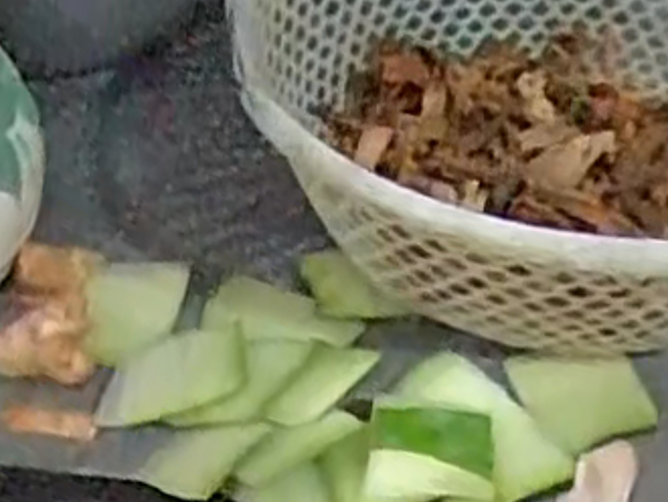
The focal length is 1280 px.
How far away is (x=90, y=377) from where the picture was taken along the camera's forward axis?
49.5cm

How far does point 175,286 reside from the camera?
0.543 m

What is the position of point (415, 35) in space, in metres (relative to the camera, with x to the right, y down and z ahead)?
(0.042, -0.109, 0.653)

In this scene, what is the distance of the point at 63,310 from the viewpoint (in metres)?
0.506

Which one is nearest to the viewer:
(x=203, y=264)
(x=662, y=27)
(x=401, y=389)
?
(x=401, y=389)

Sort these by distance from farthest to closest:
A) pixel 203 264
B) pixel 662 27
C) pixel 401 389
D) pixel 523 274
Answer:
pixel 662 27, pixel 203 264, pixel 401 389, pixel 523 274

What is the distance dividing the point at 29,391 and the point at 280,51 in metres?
0.186

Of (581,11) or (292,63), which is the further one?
(581,11)

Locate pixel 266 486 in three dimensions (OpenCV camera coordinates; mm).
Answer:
(-24, 83, 450)

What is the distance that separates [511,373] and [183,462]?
0.433 ft

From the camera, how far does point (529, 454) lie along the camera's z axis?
18.03 inches

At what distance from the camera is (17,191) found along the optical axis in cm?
51.7

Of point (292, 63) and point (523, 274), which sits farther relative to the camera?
point (292, 63)

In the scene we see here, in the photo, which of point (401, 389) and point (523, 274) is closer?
point (523, 274)

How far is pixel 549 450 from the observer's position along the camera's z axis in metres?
0.461

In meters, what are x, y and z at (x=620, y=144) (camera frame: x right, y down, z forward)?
(0.127, -0.047, 0.565)

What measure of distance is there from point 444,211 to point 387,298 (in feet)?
0.328

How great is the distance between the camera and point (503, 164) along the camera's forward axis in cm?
55.4

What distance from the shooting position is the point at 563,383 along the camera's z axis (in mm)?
491

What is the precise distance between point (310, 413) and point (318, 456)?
0.057 feet

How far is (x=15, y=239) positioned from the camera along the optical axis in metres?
0.515

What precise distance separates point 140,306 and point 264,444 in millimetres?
103

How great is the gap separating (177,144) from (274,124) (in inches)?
6.73
